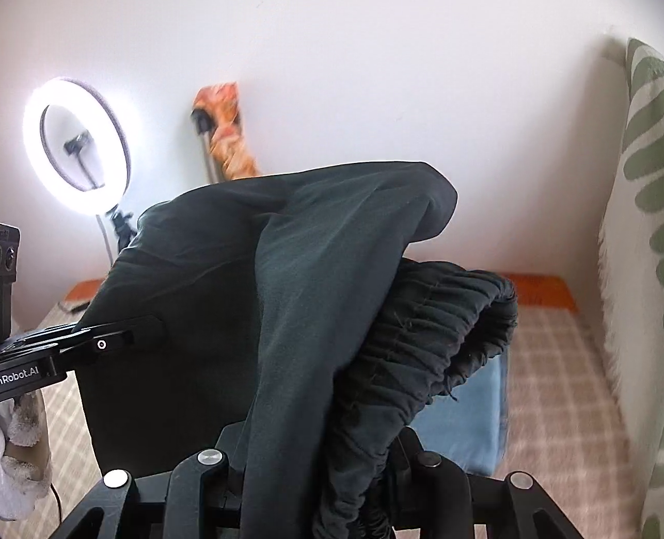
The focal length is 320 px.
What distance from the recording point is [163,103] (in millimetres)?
384

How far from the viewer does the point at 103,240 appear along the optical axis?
56.8 cm

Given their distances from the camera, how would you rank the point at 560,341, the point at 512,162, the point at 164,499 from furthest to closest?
the point at 512,162 → the point at 560,341 → the point at 164,499

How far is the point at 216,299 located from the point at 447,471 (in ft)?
0.479

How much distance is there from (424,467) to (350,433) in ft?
0.076

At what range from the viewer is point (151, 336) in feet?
0.508

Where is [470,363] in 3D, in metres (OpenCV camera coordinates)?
(0.048, 0.031, 0.097)

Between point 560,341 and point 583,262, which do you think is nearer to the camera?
point 560,341

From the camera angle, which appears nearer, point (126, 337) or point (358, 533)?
point (358, 533)

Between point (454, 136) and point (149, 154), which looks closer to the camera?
point (454, 136)

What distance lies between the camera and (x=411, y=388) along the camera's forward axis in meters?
0.072

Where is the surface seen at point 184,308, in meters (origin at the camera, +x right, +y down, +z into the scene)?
(-0.084, 0.021, 0.167)

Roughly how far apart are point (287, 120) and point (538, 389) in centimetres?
46.4

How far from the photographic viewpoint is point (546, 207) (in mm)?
413

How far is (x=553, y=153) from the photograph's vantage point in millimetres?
364

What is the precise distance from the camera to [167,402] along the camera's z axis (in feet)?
0.489

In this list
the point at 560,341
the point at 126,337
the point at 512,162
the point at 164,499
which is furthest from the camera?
the point at 512,162

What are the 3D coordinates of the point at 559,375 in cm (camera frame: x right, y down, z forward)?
(28.0, 11.6, 29.7)

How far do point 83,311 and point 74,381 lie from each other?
0.770 feet

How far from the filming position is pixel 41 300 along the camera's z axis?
2.493 ft

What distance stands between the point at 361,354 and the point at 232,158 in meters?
0.372

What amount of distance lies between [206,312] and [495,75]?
43.5 cm

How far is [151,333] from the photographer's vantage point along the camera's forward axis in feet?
0.508
